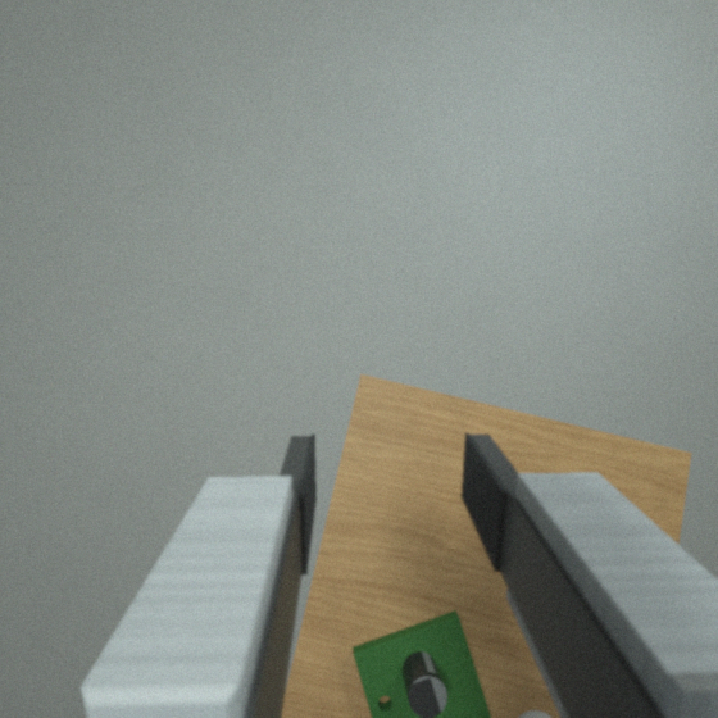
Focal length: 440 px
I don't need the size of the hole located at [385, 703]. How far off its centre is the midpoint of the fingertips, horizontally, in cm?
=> 21
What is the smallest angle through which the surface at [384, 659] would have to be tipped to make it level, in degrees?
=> 0
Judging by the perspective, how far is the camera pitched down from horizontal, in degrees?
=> 83
